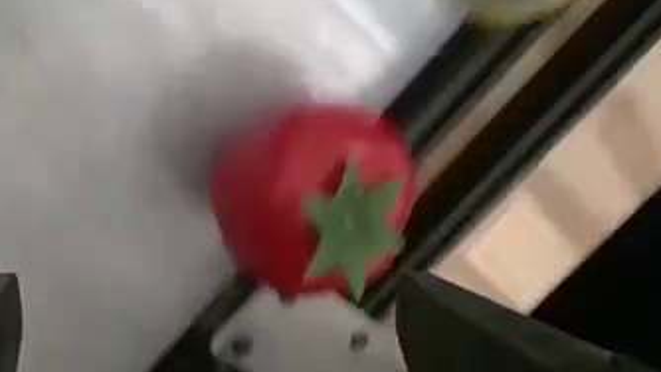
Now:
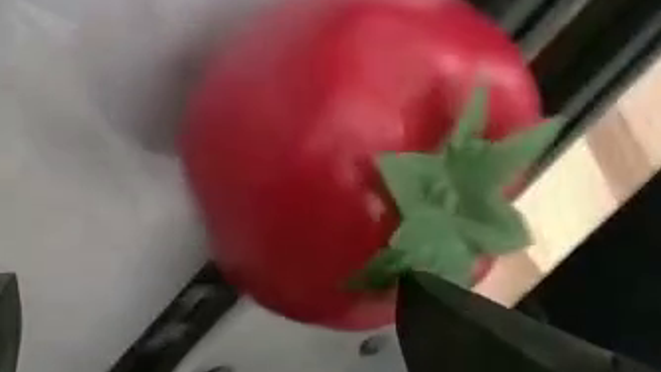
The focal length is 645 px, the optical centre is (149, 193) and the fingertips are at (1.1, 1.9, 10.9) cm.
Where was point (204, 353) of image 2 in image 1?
[233, 327]
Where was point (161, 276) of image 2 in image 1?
[202, 276]
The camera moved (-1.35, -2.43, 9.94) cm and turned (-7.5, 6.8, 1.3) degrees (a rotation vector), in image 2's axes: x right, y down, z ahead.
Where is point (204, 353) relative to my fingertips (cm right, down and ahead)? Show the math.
Match in image 1: (233, 327)
Lens distortion: small
Without the rotation = (233, 327) rotated by (7.5, -6.8, -1.3) degrees = (157, 239)
Parallax in y = 239 − 353 = -114 px
Pixels from centre = 239 − 193 = 46 px
Depth = (focal length × move down − pixels from centre × move ahead) ÷ parallax = (645 × (-2.43) − 46 × 9.94) ÷ (-114) = (-1567.35 − 457.24) ÷ (-114) = -2024.59 ÷ (-114) = 17.8 cm
Right of the camera = (x − centre x) × depth ÷ focal length = (204 − 149) × 17.8 ÷ 645 = 1.5 cm
Down from the camera = (y − centre y) × depth ÷ focal length = (353 − 193) × 17.8 ÷ 645 = 4.4 cm
From the fingertips = (right, down, depth) − fingertips = (1.5, 4.4, 17.8) − (1.1, 1.9, 10.9) = (0.4, 2.5, 6.9) cm
If I closed now, would that point be between the fingertips? no
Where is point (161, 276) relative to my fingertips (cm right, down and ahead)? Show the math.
Match in image 1: (202, 276)
Lens distortion: small
Without the rotation = (202, 276) rotated by (7.5, -6.8, -1.3) degrees = (126, 191)
Parallax in y = 191 − 276 = -85 px
Pixels from centre = 191 − 193 = -2 px
Depth = (focal length × move down − pixels from centre × move ahead) ÷ parallax = (645 × (-2.43) − (-2) × 9.94) ÷ (-85) = (-1567.35 − (-19.88)) ÷ (-85) = -1547.47 ÷ (-85) = 18.2 cm
Right of the camera = (x − centre x) × depth ÷ focal length = (161 − 149) × 18.2 ÷ 645 = 0.3 cm
Down from the camera = (y − centre y) × depth ÷ focal length = (276 − 193) × 18.2 ÷ 645 = 2.3 cm
From the fingertips = (right, down, depth) − fingertips = (0.3, 2.3, 18.2) − (1.1, 1.9, 10.9) = (-0.8, 0.4, 7.3) cm
If I closed now, would that point be between the fingertips? no
